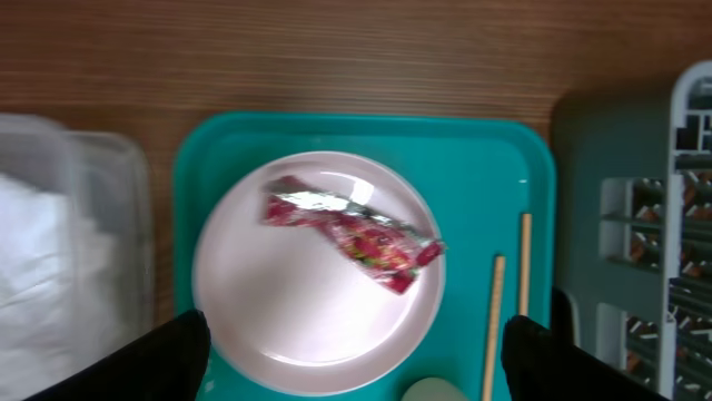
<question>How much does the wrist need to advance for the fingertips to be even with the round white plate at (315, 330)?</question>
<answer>The round white plate: 14.9 cm.</answer>
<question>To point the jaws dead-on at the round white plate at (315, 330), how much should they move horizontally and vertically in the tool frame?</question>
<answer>It's 3.4 cm left and 15.2 cm down.</answer>
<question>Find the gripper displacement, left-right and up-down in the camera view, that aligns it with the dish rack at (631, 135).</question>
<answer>Roughly 19.1 cm right and 0.5 cm up.</answer>
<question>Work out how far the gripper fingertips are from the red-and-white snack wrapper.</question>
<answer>My estimate: 16.5 cm.</answer>
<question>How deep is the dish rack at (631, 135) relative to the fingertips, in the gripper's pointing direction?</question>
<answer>Something like 17.4 cm.</answer>
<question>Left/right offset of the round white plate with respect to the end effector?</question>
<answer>3.4 cm left, more or less.</answer>
